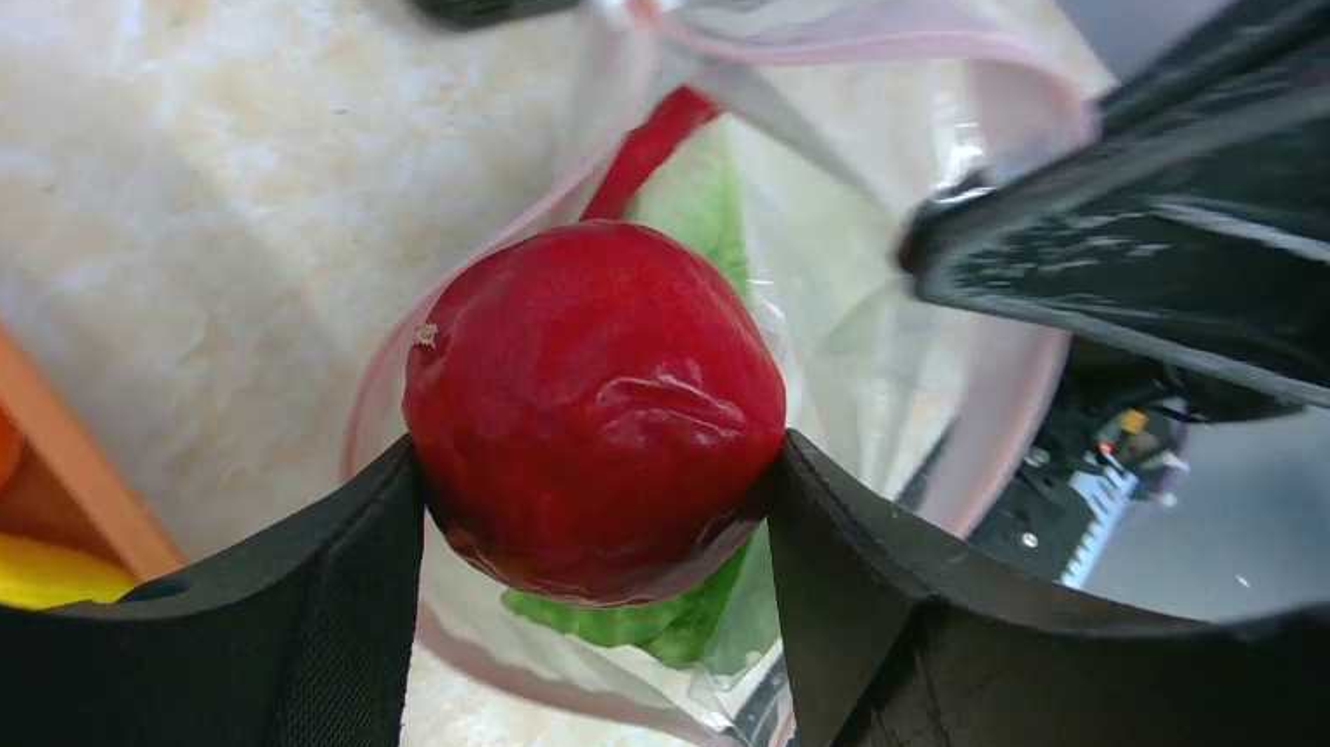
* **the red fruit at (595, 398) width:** 6 centimeters
